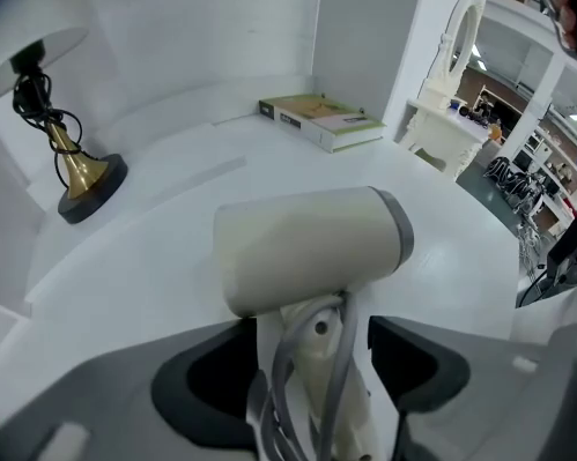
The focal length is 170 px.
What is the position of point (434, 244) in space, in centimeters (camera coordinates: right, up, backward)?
(16.5, -1.5, -15.7)

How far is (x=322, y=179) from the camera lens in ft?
0.720

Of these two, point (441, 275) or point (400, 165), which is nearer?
point (441, 275)

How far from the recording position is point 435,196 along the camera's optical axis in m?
0.207

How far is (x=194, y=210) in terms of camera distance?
0.187 meters

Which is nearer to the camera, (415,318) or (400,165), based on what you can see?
(415,318)

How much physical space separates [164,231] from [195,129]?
23.1 centimetres

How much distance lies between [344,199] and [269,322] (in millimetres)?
103

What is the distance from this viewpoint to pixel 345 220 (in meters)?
0.089

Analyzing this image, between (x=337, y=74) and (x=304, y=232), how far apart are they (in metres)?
0.441

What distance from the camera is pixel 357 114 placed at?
308mm

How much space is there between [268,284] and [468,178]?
105.74 inches

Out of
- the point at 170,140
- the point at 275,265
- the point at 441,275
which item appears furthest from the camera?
the point at 170,140

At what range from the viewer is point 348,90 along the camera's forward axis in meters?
0.318

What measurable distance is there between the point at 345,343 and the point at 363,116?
0.402m

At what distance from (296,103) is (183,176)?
0.285 meters

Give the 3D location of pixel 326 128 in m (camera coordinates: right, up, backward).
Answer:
(0.057, 0.164, -0.251)

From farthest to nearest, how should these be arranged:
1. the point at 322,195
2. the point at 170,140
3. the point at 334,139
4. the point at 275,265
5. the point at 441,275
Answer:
the point at 170,140 > the point at 334,139 > the point at 441,275 > the point at 322,195 > the point at 275,265

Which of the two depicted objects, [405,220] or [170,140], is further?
[170,140]

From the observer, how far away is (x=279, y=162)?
0.793 feet

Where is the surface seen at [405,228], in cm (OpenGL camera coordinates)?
(7.2, 0.2, -9.3)

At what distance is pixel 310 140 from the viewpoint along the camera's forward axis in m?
0.283

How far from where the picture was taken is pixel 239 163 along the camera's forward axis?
231 millimetres
